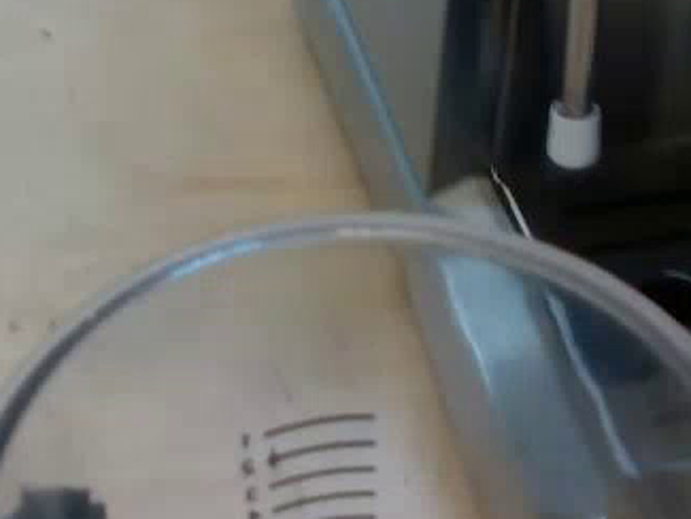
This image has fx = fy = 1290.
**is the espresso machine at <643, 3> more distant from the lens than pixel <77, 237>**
No.

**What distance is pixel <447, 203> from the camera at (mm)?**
365 mm.

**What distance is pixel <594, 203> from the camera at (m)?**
0.361 m.

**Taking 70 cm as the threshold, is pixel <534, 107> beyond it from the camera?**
No.

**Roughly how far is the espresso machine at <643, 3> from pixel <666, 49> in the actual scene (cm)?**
2.0 cm.

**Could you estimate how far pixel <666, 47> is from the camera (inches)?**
13.8 in.

